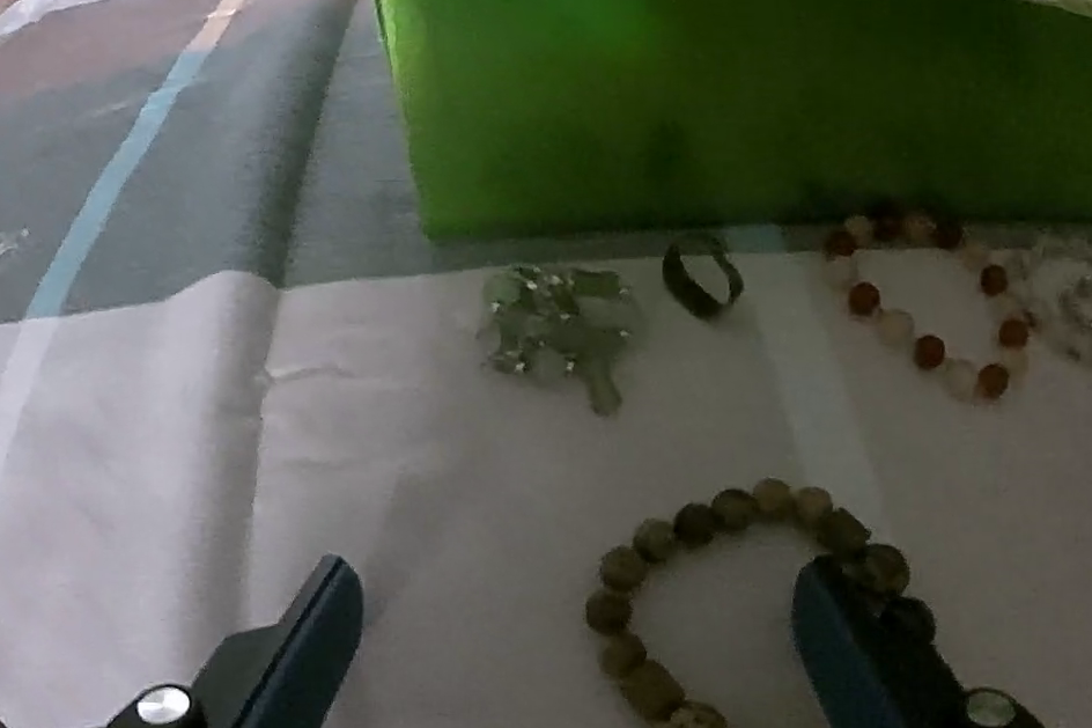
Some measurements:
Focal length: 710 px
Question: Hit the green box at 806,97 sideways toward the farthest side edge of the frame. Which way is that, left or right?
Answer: left

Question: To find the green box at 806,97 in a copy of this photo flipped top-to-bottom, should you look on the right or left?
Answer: right

